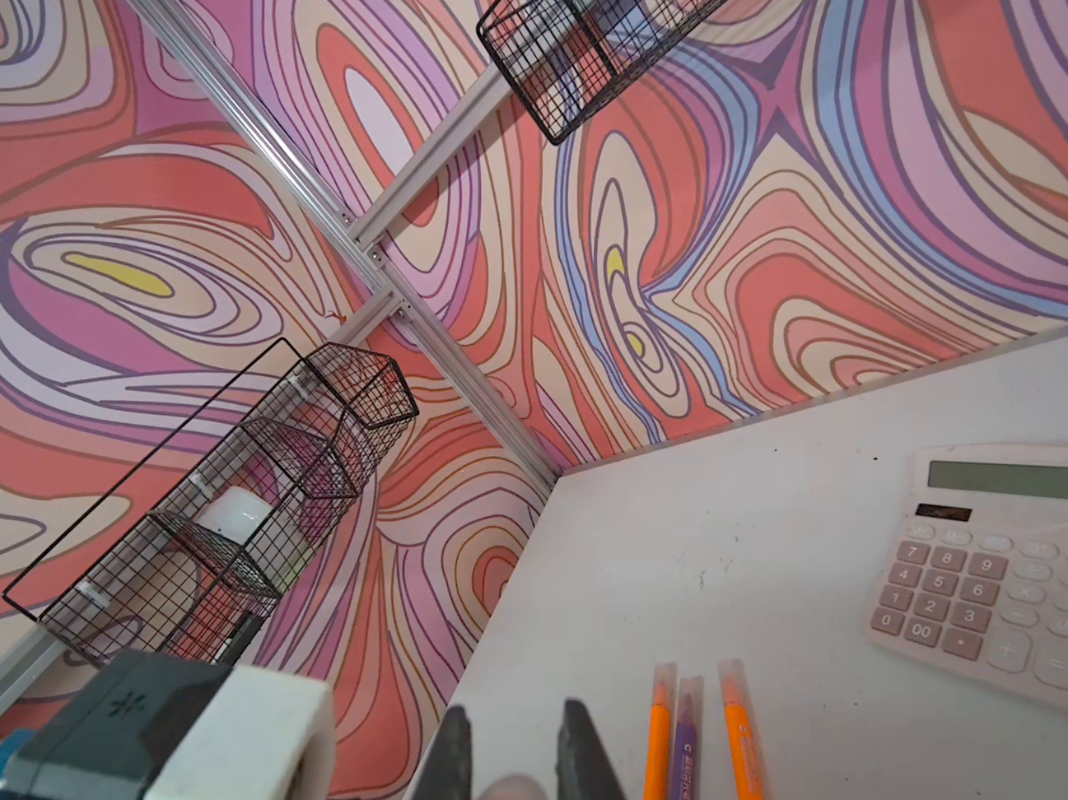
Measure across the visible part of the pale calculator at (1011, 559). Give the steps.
Actual span ≈ 14.7 cm
Edge pixels: (977, 679), (1044, 446)
Span in pixels = √((1044 - 977)² + (679 - 446)²) = 242 px
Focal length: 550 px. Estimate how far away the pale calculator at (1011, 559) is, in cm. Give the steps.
Distance from the camera = focal length × actual span / span in pixels = 550 × 14.7 / 242 = 33.4 cm
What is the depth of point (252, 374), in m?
0.671
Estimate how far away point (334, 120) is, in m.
0.711
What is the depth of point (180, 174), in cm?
68.0
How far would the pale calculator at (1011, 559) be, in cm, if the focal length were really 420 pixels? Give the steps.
Distance from the camera = focal length × actual span / span in pixels = 420 × 14.7 / 242 = 25.5 cm
